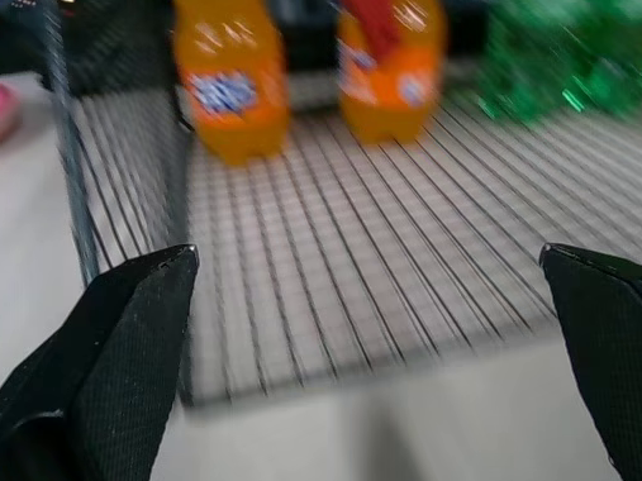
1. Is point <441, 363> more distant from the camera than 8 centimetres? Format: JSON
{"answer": true}
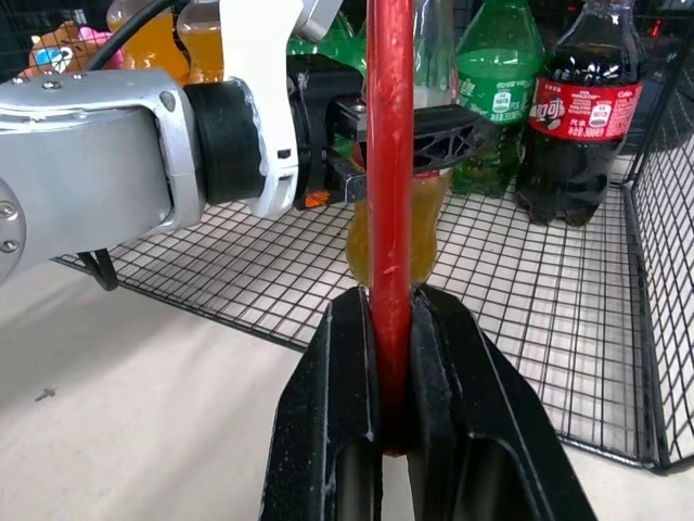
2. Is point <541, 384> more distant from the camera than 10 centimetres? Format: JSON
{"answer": true}
